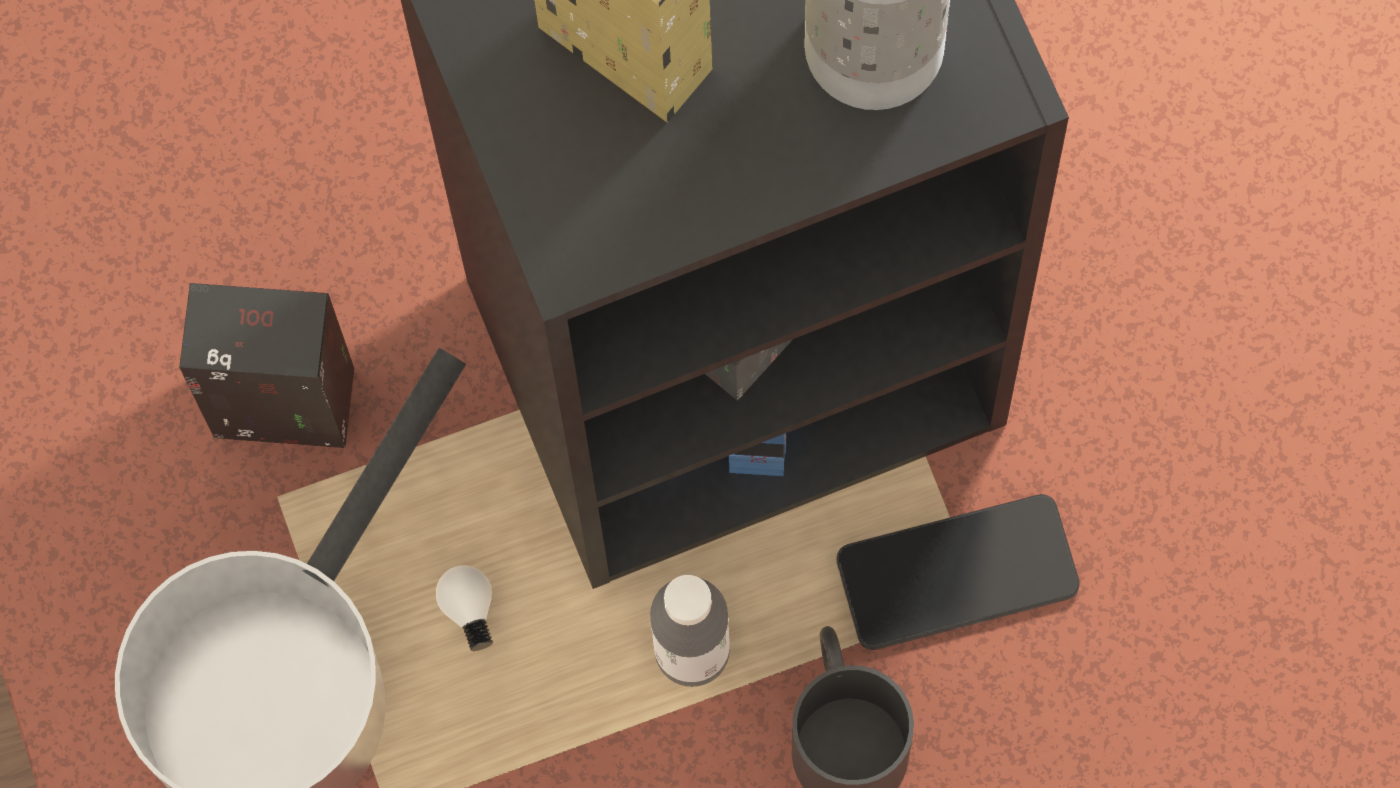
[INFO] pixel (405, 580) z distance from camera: 2.68 metres
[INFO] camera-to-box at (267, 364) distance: 2.55 metres
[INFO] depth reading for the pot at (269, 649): 2.67 metres
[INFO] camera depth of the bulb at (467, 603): 2.64 metres
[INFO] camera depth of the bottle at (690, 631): 2.54 metres
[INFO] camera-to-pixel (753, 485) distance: 2.68 metres
